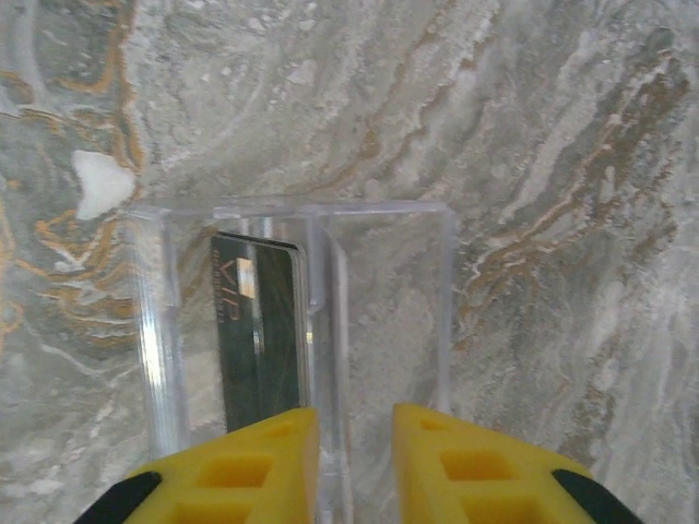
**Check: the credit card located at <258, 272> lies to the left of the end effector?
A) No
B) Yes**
B)

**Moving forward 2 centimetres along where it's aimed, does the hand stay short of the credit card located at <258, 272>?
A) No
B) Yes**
B)

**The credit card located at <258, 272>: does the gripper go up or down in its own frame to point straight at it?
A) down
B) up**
B)

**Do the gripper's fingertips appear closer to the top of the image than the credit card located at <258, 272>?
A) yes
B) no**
B)

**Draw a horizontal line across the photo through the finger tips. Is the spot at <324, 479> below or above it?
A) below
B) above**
A)

